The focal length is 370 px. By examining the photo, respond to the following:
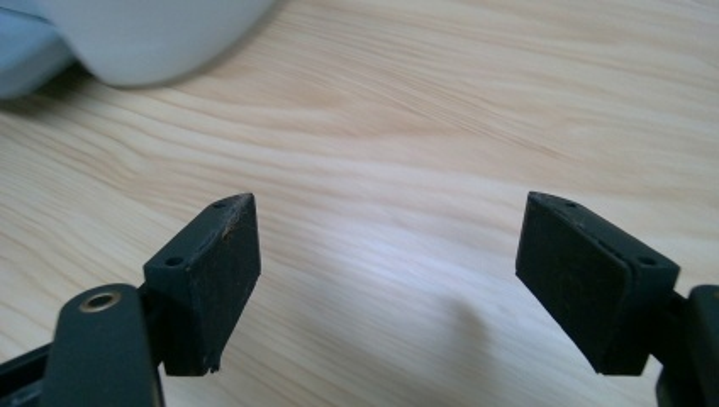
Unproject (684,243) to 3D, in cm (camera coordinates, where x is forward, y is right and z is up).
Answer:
(15.0, 13.4, -1.7)

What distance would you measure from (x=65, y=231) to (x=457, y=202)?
17.9 cm

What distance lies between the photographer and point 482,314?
0.467ft

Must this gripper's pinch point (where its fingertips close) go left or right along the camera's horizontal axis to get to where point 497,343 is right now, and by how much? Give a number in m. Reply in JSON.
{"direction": "right", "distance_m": 0.043}

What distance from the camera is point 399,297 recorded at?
14.6cm

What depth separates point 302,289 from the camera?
0.148m

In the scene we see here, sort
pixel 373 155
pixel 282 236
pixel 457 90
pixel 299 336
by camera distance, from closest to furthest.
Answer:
1. pixel 299 336
2. pixel 282 236
3. pixel 373 155
4. pixel 457 90

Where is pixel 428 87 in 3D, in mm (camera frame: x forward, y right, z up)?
(208, 39, 65)

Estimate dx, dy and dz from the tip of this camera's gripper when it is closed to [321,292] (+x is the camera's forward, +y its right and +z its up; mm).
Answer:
(35, -24, -29)

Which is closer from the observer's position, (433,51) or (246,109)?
(246,109)

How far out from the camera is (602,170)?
173mm

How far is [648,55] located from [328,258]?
224 millimetres

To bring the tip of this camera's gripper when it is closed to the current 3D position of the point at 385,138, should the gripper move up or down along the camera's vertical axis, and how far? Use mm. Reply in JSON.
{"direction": "up", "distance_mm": 40}

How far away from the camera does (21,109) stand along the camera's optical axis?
208 millimetres

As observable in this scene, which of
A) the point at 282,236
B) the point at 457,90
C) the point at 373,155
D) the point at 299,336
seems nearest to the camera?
the point at 299,336

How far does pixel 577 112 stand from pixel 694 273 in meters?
0.092

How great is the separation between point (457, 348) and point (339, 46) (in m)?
0.184

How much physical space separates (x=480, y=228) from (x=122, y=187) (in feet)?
0.558

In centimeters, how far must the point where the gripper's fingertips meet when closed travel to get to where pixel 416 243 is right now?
4.9

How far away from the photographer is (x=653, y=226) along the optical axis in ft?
0.509

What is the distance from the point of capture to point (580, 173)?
0.173 meters

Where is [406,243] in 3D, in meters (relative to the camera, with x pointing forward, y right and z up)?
(0.158, 0.020, -0.017)

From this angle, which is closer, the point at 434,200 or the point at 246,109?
the point at 434,200

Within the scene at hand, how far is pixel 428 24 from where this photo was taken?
0.786 ft

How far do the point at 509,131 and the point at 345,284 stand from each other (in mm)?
116

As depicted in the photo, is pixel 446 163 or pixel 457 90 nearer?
pixel 446 163

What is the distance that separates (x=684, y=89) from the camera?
0.202 m
